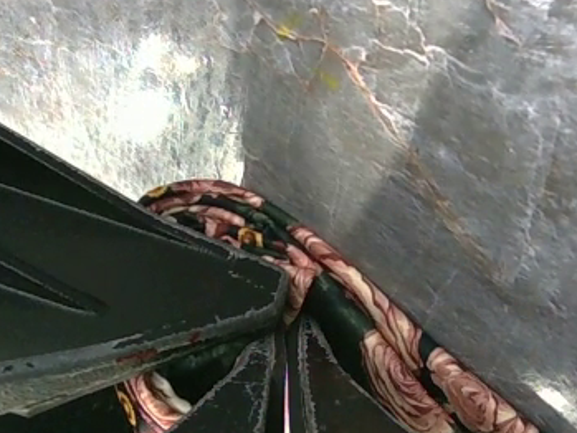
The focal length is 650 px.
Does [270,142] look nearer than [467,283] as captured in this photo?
No

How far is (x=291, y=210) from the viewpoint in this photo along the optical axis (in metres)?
0.140

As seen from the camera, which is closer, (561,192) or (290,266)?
(561,192)

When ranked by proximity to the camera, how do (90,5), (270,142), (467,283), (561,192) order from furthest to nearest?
(90,5)
(270,142)
(467,283)
(561,192)

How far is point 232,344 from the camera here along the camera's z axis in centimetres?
12.7

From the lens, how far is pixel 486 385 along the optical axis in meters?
0.120

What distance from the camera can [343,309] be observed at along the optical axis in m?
0.130

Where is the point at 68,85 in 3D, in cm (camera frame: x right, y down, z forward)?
(-6.4, -3.8, 18.9)

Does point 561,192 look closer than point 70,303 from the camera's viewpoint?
Yes

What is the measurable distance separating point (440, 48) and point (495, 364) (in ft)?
0.190

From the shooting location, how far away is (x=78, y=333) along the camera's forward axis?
4.34 inches

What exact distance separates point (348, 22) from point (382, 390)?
2.68 inches

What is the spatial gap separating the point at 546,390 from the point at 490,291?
0.020 m

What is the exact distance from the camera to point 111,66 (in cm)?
16.8

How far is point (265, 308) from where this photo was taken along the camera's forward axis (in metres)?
0.123

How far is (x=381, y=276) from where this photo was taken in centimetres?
12.9

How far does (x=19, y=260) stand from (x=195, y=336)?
3.4 centimetres

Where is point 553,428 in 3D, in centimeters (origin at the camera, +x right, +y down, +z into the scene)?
(4.8, 3.8, 11.3)

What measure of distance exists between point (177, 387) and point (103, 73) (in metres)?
0.086

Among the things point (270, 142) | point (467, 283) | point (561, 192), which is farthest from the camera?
point (270, 142)

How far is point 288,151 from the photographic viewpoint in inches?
5.20

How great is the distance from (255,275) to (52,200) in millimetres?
43

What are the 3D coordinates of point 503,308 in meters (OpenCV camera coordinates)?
(0.037, 0.016, 0.110)
